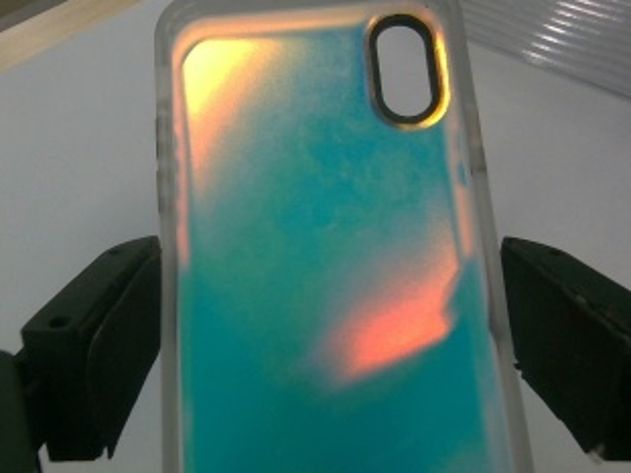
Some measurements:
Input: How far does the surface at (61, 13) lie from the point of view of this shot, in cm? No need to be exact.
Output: about 37cm
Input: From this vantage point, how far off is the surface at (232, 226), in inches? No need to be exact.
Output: about 3in
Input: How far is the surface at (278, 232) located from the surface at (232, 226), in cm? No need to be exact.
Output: about 1cm
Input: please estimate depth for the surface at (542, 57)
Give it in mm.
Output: about 271mm
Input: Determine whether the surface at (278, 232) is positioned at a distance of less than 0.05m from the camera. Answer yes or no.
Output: no
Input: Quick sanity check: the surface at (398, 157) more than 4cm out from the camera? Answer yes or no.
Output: yes
